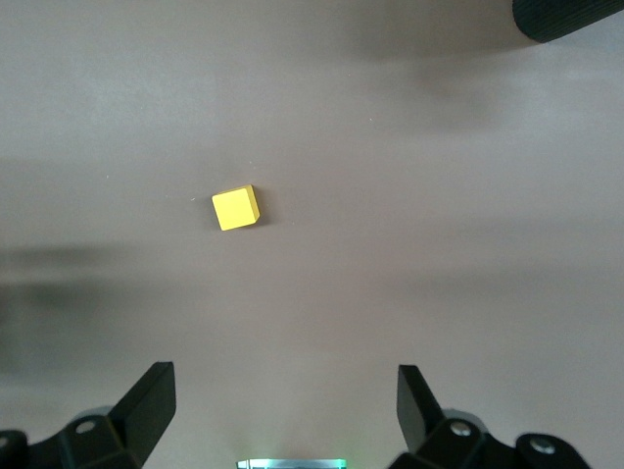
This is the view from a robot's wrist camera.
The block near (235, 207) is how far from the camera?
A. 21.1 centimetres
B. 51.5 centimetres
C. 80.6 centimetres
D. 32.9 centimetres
B.
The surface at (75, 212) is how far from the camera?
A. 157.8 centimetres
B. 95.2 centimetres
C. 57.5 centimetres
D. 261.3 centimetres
C.
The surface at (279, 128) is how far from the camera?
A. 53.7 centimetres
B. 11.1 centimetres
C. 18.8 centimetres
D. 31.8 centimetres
A.
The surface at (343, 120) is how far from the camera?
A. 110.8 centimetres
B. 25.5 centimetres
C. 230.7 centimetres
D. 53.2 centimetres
D.
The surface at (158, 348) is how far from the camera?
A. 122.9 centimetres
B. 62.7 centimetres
B.
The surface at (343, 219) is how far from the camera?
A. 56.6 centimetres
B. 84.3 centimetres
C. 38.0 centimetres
A.
